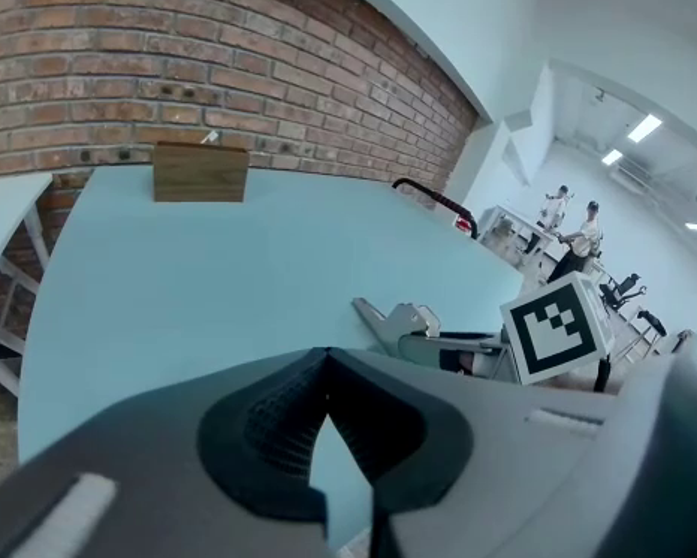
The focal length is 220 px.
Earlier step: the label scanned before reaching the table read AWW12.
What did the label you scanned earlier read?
The label read AWW12.
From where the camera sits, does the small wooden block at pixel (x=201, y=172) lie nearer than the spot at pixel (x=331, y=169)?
yes
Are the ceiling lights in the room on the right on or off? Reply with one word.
On
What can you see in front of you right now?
A pale blue table stands against a brick wall with a wooden block near its far edge, another gripper bearing a black-and-white marker is at the right, and people are in the white room beyond.
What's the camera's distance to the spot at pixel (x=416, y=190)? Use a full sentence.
The distance between the camera and the spot at pixel (x=416, y=190) comes out to 1397 mm.
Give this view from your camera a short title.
Gripper above a pale blue table
